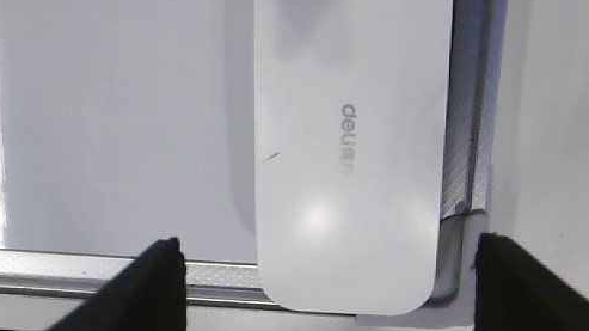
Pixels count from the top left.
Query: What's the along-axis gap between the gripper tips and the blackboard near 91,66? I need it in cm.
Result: 12.1 cm.
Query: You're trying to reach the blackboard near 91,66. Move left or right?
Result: Left.
